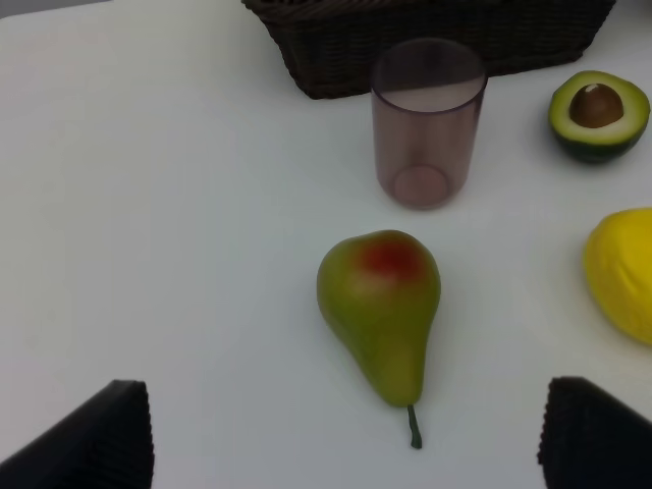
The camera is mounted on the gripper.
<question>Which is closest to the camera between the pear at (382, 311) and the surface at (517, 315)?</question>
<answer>the pear at (382, 311)</answer>
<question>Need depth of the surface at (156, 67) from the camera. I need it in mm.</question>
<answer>535 mm</answer>
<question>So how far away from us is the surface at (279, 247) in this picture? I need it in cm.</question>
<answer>42.3 cm</answer>
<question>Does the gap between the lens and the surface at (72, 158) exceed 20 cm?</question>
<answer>yep</answer>
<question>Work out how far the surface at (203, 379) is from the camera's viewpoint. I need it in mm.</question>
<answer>369 mm</answer>
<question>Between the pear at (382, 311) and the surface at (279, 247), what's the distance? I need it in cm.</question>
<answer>11.6 cm</answer>
